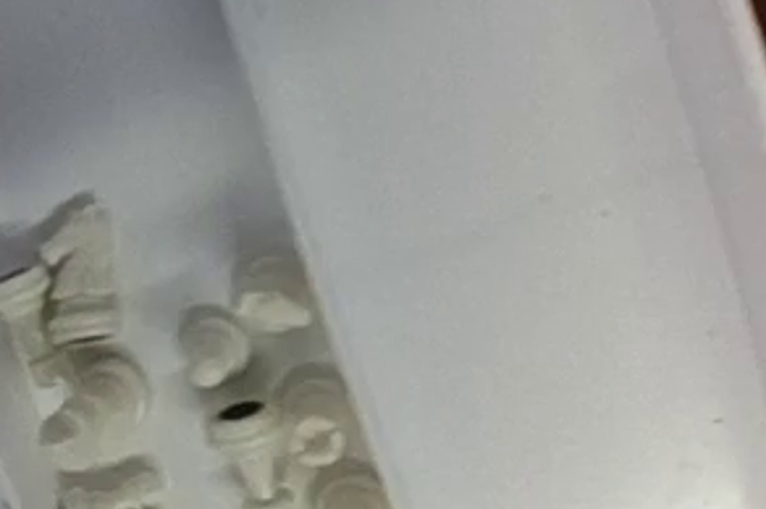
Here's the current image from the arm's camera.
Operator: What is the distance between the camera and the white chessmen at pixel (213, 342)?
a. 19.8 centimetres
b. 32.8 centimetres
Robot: a. 19.8 centimetres
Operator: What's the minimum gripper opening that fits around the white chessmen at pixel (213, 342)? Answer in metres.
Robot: 0.017 metres
